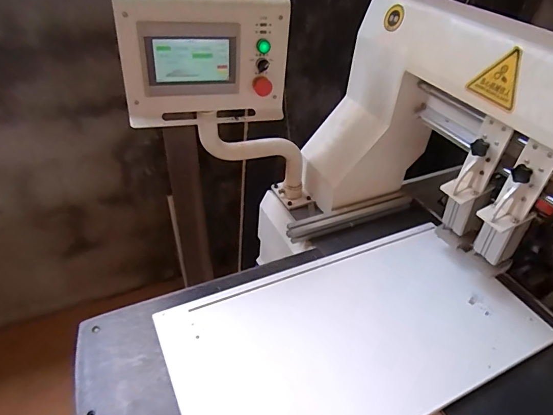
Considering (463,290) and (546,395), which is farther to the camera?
(463,290)

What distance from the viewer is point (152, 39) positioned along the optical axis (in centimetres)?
79.5

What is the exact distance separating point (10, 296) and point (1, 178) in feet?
1.918

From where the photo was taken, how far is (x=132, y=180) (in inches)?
59.47

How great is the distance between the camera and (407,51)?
0.911 m

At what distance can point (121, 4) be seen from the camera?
73.7cm

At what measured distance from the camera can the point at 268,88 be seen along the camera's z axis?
91.1cm

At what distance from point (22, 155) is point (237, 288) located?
922mm

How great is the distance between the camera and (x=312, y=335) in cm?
93.8

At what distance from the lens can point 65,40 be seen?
1.124 meters

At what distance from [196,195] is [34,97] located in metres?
0.622

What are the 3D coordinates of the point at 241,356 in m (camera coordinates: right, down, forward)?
(-0.076, 0.325, 0.867)

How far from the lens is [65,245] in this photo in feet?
5.198

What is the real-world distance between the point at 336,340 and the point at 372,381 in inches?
4.76

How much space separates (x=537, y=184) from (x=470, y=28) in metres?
0.333

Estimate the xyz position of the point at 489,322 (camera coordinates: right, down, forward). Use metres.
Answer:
(0.475, 0.257, 0.882)

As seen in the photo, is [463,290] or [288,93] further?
[288,93]

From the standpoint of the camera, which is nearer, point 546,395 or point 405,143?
point 546,395

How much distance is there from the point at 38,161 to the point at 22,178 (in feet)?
0.256

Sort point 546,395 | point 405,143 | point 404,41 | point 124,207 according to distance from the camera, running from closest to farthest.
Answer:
point 546,395, point 404,41, point 405,143, point 124,207

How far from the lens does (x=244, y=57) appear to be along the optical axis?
0.860 m

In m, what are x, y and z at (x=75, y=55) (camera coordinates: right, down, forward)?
(-0.589, -0.447, 1.163)

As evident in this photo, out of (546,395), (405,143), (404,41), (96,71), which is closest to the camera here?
(546,395)
